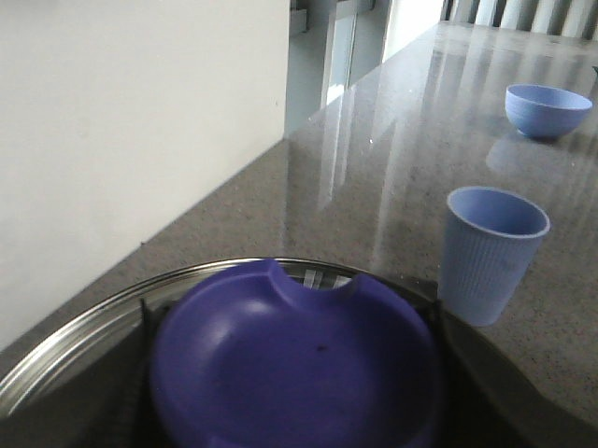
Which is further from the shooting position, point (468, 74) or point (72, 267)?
point (468, 74)

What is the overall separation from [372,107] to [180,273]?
0.809m

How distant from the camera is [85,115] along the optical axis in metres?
0.377

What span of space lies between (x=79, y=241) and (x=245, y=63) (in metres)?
0.316

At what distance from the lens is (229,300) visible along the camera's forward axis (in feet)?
0.342

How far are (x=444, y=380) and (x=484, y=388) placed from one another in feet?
0.040

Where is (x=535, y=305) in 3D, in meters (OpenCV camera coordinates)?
(0.231, 0.098, 0.455)

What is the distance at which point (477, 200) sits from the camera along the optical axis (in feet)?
1.410

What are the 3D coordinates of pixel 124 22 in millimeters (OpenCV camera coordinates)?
(-148, -155, 393)

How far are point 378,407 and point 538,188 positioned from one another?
687 millimetres

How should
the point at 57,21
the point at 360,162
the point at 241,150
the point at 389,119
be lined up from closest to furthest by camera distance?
1. the point at 57,21
2. the point at 241,150
3. the point at 360,162
4. the point at 389,119

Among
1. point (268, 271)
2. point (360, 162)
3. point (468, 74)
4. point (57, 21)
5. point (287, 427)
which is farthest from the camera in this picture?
point (468, 74)

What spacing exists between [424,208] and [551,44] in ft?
5.515

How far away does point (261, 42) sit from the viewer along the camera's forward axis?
62.5cm

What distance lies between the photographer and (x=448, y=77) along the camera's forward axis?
1.239 meters

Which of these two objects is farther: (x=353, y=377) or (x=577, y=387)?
(x=577, y=387)

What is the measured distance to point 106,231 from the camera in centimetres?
43.4

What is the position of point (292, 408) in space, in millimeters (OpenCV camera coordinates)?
(-1, 38, 88)

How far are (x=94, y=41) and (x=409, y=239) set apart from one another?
0.378 m

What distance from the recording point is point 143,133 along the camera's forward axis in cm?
44.8

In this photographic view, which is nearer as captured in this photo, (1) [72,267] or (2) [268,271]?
(2) [268,271]

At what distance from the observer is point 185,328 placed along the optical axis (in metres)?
0.096

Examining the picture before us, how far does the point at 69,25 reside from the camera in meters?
0.344
